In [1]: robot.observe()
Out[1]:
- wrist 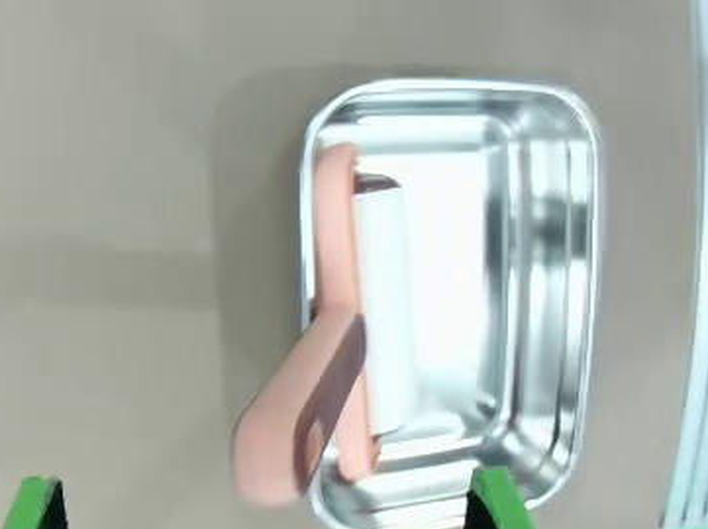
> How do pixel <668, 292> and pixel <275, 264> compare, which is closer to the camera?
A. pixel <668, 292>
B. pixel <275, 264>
B
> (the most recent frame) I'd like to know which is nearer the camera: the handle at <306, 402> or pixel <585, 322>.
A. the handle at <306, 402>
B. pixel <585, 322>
A
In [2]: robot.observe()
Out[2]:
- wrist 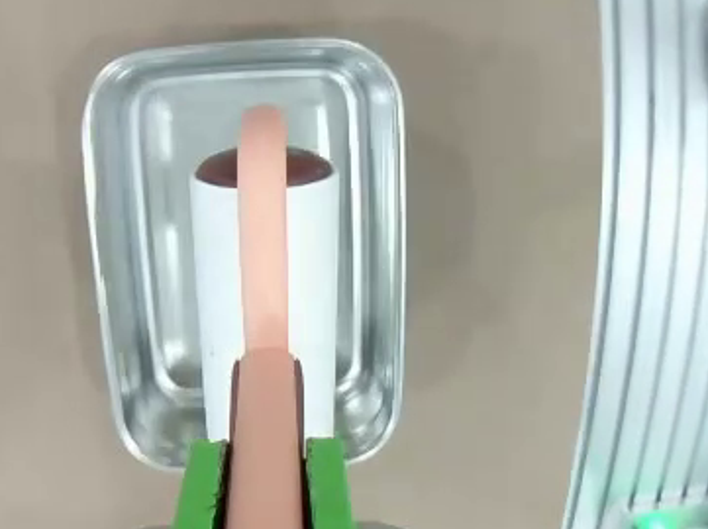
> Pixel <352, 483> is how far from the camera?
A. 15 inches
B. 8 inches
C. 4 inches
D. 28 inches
A
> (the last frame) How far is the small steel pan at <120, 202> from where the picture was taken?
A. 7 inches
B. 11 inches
B
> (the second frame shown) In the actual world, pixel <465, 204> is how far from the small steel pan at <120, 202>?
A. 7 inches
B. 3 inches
A
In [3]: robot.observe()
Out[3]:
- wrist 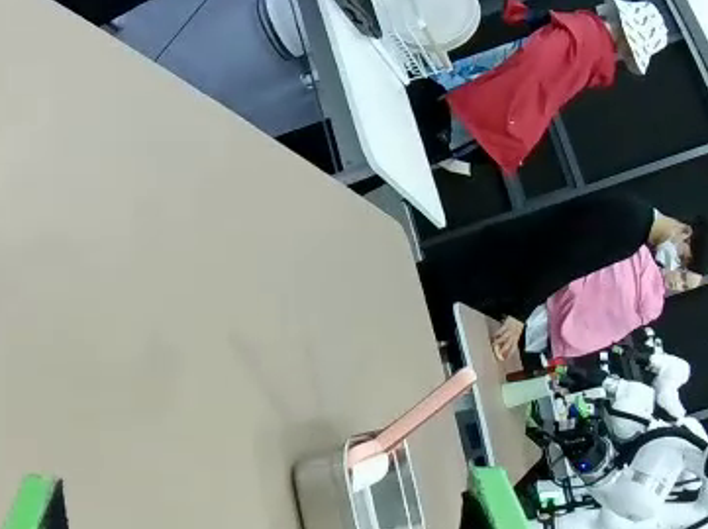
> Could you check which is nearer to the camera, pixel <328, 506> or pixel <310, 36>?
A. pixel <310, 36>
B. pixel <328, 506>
B
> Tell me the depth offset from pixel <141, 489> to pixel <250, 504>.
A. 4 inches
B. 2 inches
A
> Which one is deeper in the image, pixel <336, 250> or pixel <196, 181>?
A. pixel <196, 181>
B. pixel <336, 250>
B
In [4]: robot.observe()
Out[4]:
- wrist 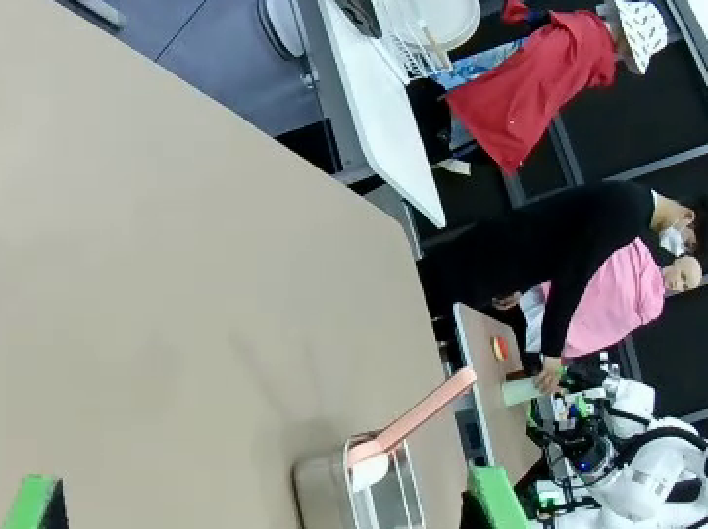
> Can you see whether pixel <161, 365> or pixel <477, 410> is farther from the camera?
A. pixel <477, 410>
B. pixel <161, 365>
A
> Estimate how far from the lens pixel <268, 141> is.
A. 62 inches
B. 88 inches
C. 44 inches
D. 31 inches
D
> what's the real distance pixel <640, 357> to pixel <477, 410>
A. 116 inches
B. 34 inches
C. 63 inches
A
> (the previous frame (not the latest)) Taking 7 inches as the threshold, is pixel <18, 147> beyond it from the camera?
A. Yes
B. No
A
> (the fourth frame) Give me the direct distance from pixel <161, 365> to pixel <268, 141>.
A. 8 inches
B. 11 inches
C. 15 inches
C
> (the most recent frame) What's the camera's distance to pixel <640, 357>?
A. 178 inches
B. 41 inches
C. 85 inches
A
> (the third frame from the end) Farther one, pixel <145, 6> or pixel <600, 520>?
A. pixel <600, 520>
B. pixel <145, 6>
A
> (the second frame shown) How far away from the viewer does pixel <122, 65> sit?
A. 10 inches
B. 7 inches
A
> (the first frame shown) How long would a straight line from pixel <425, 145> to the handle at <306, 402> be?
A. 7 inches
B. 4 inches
A
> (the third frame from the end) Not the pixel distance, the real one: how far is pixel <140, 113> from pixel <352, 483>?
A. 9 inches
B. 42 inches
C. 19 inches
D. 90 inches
A
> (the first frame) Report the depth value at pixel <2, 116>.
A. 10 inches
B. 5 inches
A
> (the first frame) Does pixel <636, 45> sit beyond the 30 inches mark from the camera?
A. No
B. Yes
A
